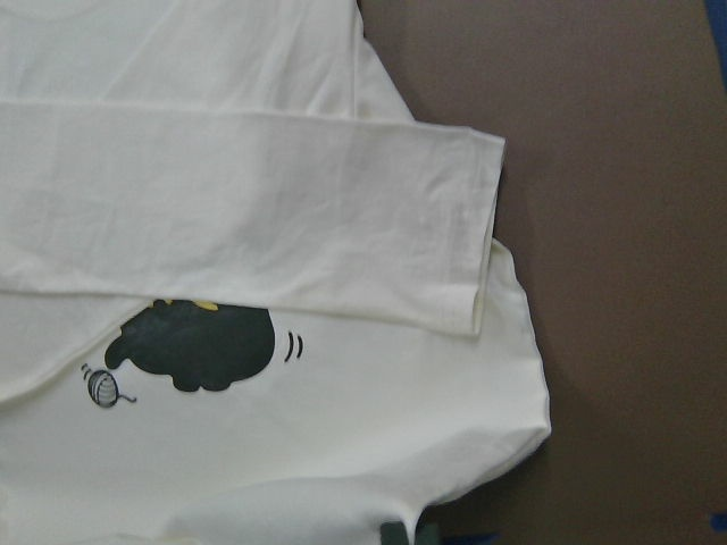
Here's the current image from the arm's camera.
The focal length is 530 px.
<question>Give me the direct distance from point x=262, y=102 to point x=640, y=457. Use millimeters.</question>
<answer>About 310 mm.</answer>
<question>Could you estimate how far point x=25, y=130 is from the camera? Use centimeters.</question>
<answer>Its depth is about 40.1 cm.</answer>
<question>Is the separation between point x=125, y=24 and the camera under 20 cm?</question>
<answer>no</answer>
